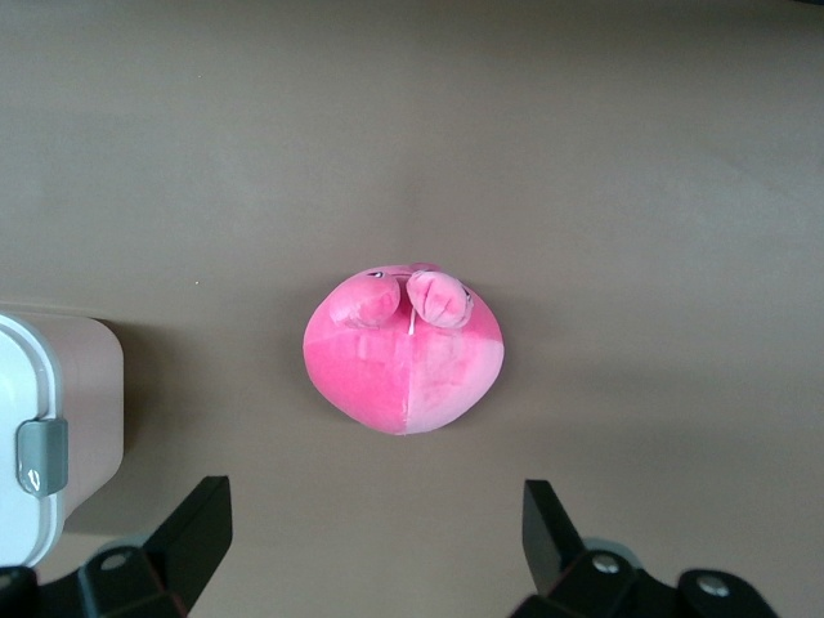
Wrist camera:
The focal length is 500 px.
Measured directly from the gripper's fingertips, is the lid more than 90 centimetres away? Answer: no
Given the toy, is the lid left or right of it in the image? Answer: left
